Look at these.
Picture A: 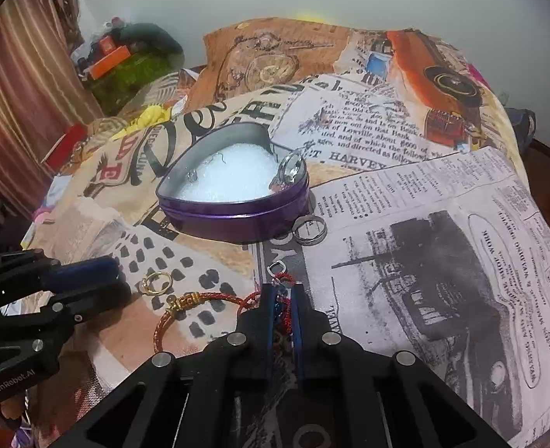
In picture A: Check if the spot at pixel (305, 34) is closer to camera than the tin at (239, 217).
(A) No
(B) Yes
A
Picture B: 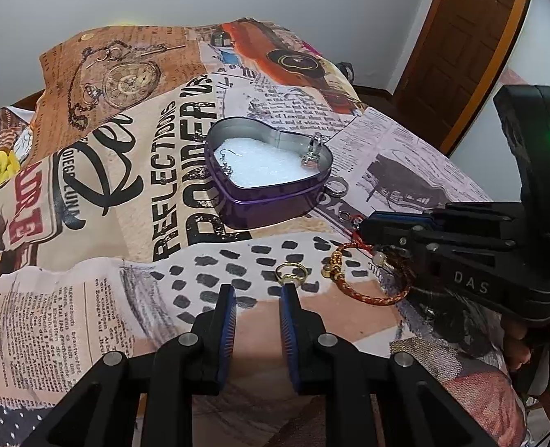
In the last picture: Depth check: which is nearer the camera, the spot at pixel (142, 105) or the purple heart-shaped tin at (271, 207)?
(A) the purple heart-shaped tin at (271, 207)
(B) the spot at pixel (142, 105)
A
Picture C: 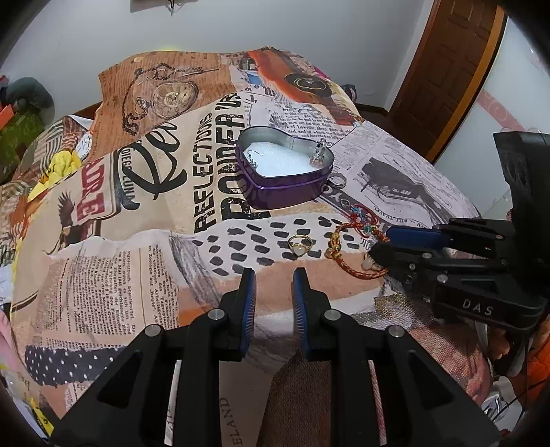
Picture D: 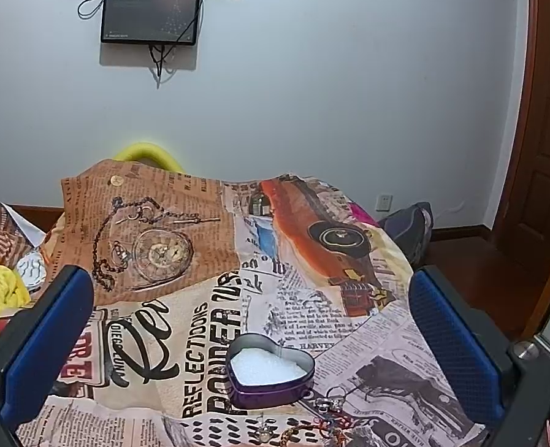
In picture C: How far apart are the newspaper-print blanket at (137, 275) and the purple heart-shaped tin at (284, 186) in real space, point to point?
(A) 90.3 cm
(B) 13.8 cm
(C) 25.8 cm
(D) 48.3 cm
B
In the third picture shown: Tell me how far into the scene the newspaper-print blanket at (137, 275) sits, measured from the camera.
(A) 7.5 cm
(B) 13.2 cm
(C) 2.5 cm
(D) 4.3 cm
B
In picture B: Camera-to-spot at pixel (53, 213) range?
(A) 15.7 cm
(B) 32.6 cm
A
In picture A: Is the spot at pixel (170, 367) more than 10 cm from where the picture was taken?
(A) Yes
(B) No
B
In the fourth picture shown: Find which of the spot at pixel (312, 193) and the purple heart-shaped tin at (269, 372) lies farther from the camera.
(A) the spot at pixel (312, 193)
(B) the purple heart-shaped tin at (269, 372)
A
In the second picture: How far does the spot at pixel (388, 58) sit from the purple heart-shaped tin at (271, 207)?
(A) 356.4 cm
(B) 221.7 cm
B
